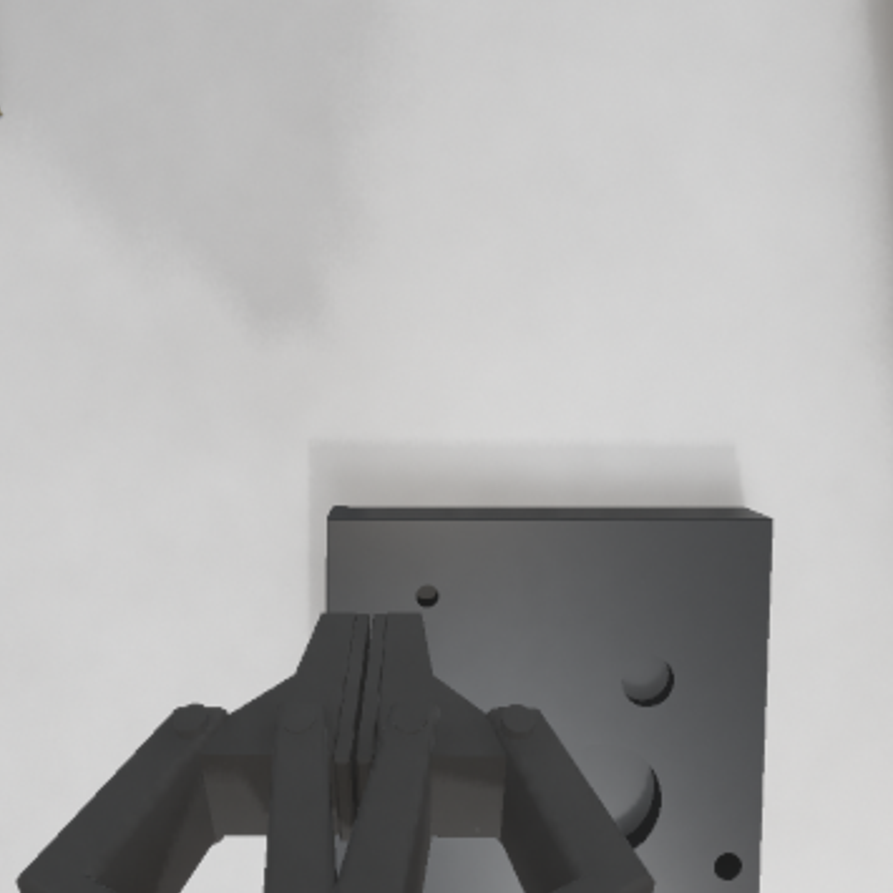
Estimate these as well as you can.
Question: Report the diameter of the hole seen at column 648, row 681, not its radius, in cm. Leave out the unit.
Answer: 1.3

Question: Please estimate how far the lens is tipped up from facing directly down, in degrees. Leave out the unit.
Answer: 8

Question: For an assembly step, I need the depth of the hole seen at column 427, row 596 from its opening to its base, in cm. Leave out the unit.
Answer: 0.6

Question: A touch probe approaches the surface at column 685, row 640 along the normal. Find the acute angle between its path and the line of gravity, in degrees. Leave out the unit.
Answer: 0

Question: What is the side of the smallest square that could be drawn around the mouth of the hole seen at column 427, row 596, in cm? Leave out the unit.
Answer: 0.6

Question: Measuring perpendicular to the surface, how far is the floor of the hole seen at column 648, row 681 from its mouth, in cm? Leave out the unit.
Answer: 0.3

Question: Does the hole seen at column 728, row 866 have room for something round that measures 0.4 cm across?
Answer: yep

